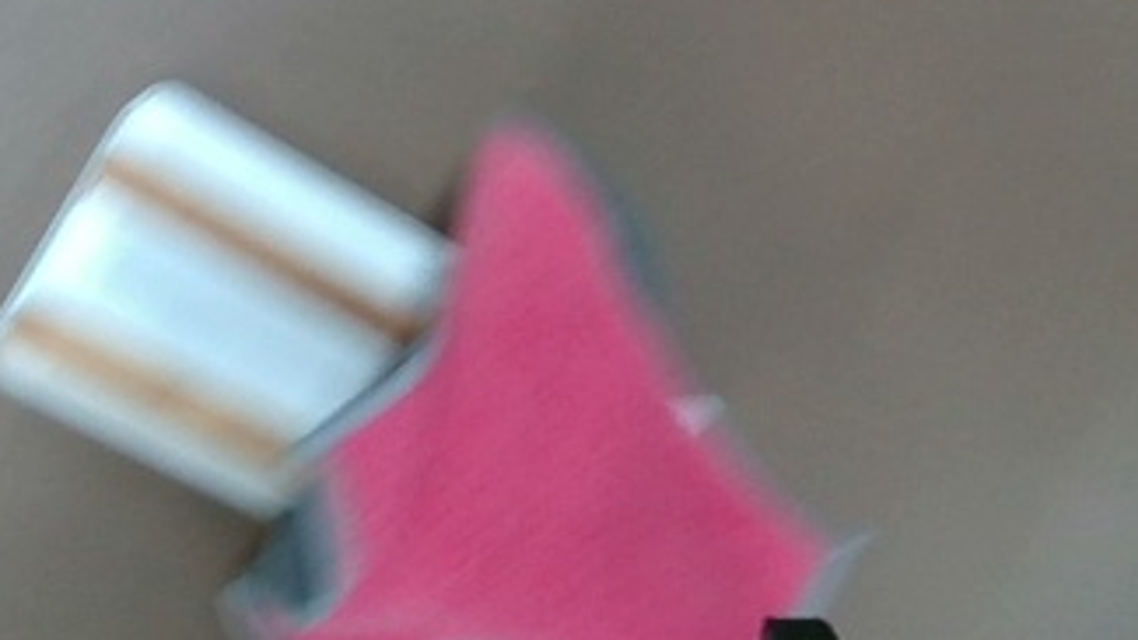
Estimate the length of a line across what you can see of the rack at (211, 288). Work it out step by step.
True size ≈ 11.2 cm
Opposite edges: (134, 451), (305, 158)
Size in the image = √((305 - 134)² + (451 - 158)²) = 339 px
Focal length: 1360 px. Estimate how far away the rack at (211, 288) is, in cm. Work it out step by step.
Distance = focal length · true size / size in the image = 1360 · 11.2 / 339 = 44.9 cm
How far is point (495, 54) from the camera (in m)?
0.48
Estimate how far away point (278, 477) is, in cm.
45.9
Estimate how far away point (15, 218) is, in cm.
43.8
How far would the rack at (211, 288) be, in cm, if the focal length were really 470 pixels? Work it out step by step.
Distance = focal length · true size / size in the image = 470 · 11.2 / 339 = 15.5 cm
